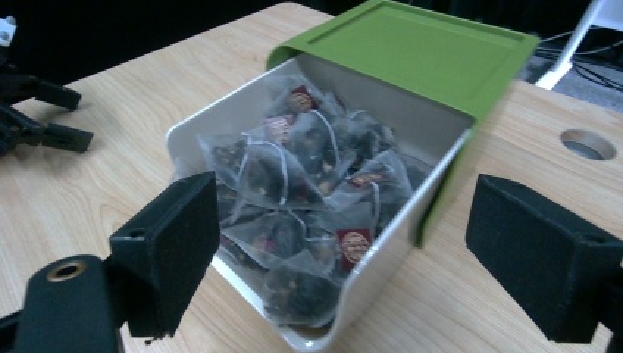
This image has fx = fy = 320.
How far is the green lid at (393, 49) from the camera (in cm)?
21.5
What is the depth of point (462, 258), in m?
0.248
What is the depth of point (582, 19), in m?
1.366
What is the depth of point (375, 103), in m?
0.233
